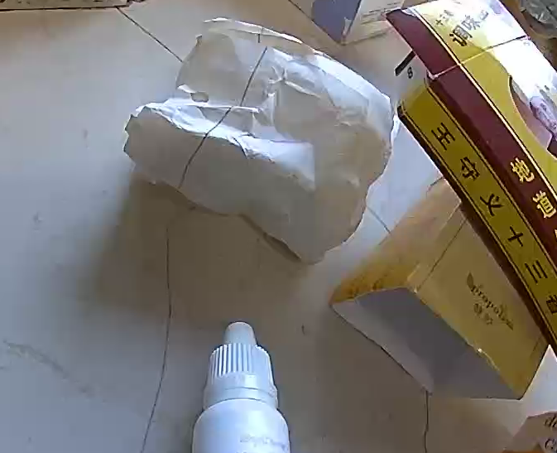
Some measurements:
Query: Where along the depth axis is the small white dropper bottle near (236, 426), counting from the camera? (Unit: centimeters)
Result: 10.8
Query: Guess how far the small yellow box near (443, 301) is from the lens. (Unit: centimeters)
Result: 13.6
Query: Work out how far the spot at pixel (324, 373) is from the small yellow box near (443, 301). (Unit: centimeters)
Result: 4.8
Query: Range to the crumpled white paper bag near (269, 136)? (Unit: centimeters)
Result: 14.5
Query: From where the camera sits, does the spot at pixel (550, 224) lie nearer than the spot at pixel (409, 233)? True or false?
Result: true
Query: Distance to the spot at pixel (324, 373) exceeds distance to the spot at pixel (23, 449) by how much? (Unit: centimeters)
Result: 3.3
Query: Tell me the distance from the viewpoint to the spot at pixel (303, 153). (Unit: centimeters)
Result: 14.5
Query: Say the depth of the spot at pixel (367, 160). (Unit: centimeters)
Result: 15.4
